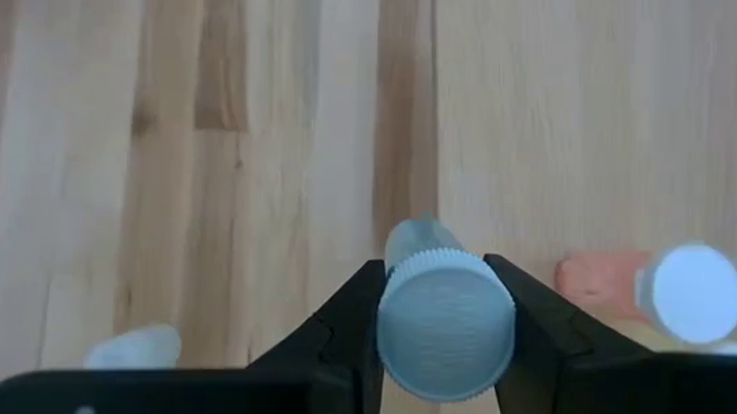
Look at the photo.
1. Of the white cap and the tiny pale-capped bottle, which lies nearer to the camera? Return JSON.
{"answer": "tiny pale-capped bottle"}
2. Tell me the width of the white cap in the real world. (Unit: centimeters) Return JSON.
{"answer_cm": 2.8}
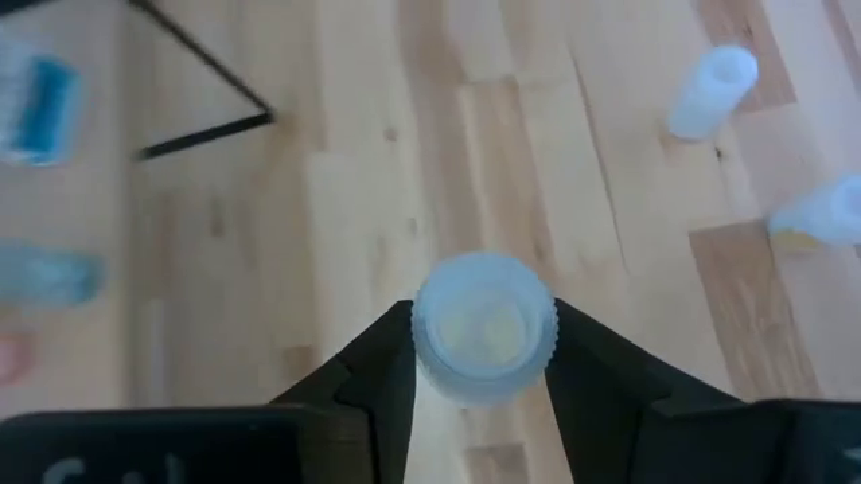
3. Tell me the width of the pale blue cap in the real world. (Unit: centimeters) Return JSON.
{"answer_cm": 3.0}
